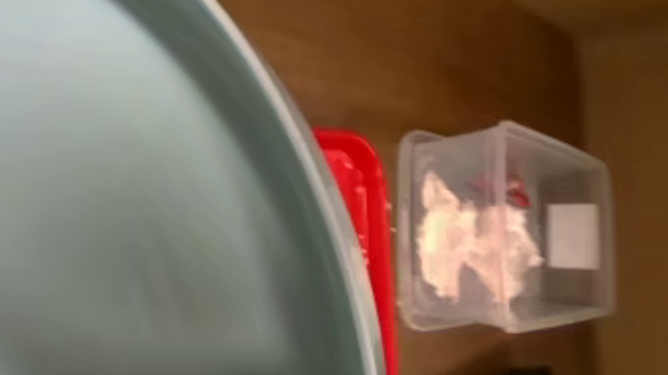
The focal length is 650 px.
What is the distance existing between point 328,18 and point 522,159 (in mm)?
301

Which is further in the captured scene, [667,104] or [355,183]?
[667,104]

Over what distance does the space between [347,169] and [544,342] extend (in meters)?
0.456

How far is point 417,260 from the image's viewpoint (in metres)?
0.592

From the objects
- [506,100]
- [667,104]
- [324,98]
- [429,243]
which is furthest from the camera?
[667,104]

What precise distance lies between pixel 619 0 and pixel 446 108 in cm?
34.2

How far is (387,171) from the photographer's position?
1.906 feet

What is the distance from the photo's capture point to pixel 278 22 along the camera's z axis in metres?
0.487

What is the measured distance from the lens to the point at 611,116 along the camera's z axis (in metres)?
0.986

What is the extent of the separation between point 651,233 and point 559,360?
0.254m

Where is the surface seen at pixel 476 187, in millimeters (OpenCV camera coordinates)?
(125, 0, 552)

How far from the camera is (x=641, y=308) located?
95.9cm

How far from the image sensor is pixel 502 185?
531mm

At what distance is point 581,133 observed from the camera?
3.306 feet

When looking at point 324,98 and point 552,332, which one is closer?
point 324,98

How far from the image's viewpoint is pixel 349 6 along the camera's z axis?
55.6 centimetres

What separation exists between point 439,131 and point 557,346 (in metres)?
0.402

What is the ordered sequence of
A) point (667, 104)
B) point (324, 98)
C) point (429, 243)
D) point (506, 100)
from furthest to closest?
point (667, 104) → point (506, 100) → point (429, 243) → point (324, 98)

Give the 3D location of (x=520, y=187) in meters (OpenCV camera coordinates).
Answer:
(0.221, 0.000, 0.746)

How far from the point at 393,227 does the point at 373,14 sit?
0.632 feet

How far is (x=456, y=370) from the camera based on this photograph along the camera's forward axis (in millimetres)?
652

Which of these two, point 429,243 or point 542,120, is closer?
point 429,243

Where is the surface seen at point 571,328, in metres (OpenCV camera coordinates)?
(0.346, 0.205, 0.910)
